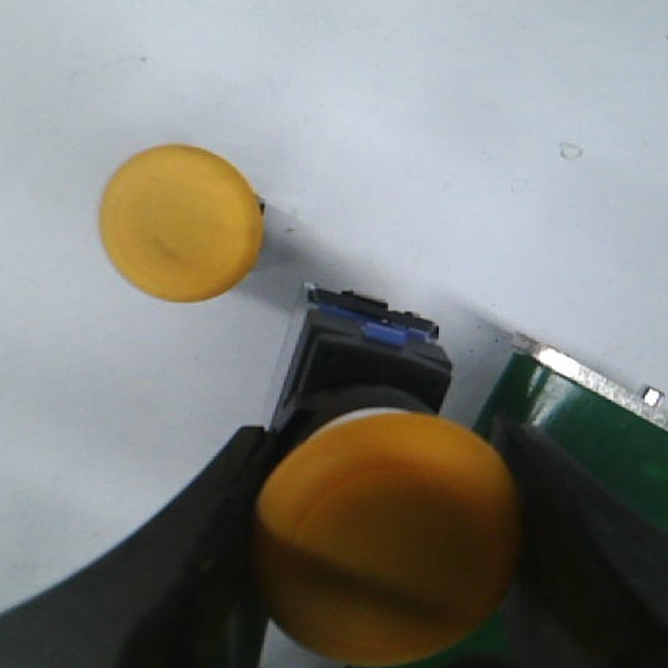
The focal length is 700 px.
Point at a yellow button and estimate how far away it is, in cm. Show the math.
Pixel: (182, 221)
Endpoints: (101, 222), (261, 222)
Size in pixels = 261 - 101 = 160 px
Physical size ≈ 3.7 cm
Distance = focal length * physical size / size in pixels = 700 * 3.7 / 160 = 16.2 cm
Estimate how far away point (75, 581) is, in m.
0.073
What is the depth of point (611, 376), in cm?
27.6
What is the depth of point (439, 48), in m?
0.245
